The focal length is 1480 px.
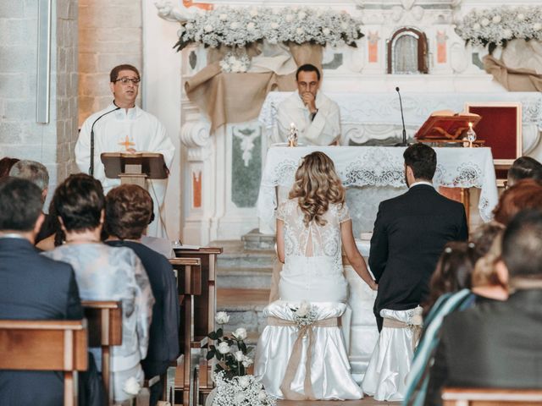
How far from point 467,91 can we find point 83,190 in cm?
870

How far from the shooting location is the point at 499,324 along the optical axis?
4200 mm

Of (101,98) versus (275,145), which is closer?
(275,145)

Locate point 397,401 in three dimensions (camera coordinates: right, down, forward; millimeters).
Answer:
(759, 1190, 8870)

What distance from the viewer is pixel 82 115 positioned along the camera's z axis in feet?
49.3

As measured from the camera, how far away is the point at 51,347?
17.2 feet

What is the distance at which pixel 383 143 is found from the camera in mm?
13753

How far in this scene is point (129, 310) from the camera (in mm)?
6042

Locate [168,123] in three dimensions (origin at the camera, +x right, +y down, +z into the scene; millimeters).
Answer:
(-1036, -804, 15023)

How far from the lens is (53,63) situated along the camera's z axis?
40.6 ft

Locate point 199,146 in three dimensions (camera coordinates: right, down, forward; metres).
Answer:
(-0.71, -0.56, 14.65)

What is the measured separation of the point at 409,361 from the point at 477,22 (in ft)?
20.7

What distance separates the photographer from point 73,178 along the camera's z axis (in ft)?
19.9

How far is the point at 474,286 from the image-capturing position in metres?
4.70

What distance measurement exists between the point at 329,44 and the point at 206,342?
237 inches

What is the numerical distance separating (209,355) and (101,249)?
8.67ft

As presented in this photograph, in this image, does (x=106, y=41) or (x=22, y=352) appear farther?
(x=106, y=41)

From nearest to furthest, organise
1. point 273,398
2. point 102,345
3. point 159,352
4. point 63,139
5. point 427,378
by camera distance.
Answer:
1. point 427,378
2. point 102,345
3. point 159,352
4. point 273,398
5. point 63,139

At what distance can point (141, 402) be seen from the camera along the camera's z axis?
6.42 metres

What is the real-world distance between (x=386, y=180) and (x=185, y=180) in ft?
14.8

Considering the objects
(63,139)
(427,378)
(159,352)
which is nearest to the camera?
(427,378)

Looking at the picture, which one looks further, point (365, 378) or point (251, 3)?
point (251, 3)

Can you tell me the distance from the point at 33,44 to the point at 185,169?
122 inches
